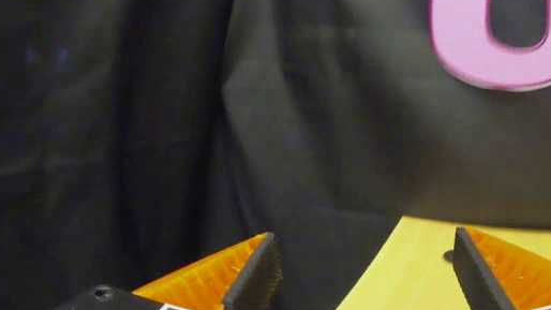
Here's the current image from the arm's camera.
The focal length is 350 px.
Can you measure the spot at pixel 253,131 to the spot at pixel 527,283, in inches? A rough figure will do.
Around 26 inches.
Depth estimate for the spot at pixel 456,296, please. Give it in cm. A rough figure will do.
42 centimeters from the camera.
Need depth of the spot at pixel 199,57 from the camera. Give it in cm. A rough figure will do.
Close to 62 centimeters.
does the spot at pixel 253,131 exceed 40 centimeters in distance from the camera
yes
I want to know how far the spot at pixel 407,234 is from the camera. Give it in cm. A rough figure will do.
Around 61 centimeters.
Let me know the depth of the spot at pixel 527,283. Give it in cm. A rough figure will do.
It's about 8 centimeters away.
